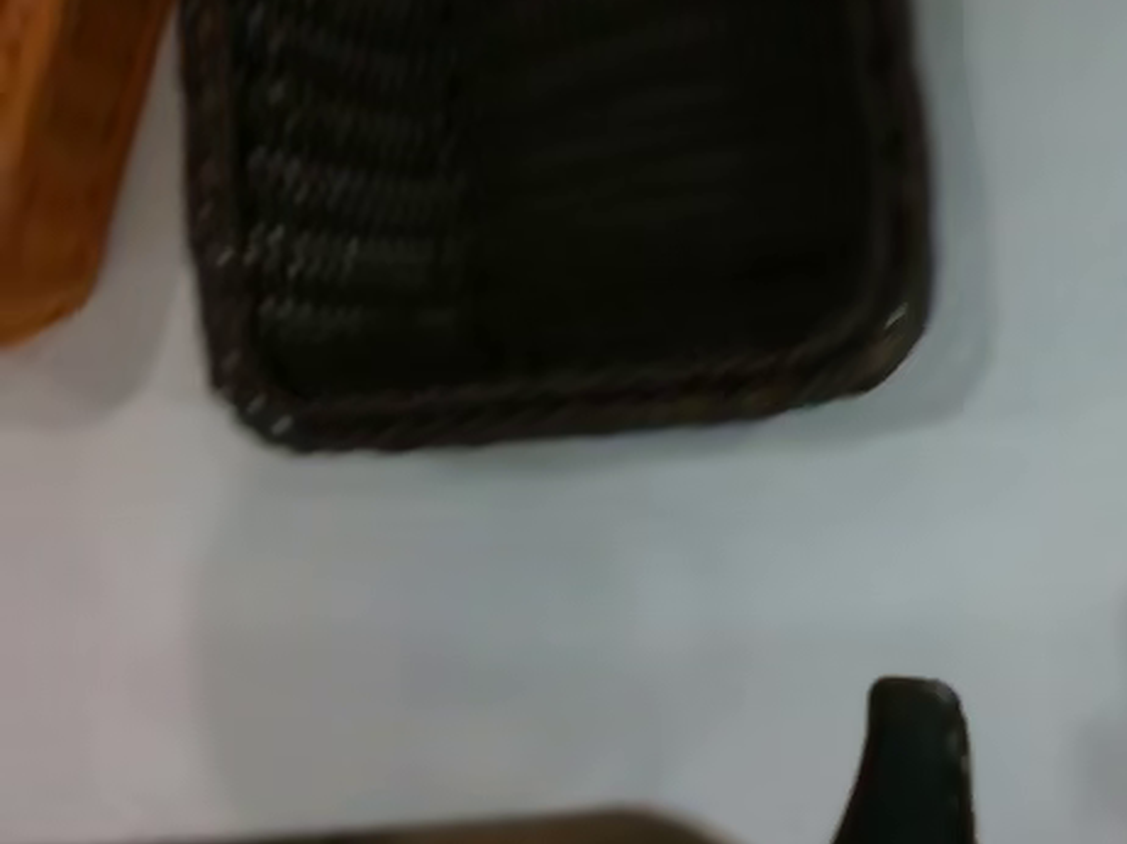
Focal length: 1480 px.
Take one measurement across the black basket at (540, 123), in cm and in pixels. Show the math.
Actual size ≈ 20.5 cm
Edge pixels: (186, 118), (920, 100)
Apparent size = √((920 - 186)² + (118 - 100)²) = 734 px
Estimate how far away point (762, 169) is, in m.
0.47
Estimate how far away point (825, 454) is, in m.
0.46
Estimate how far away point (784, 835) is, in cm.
45.4
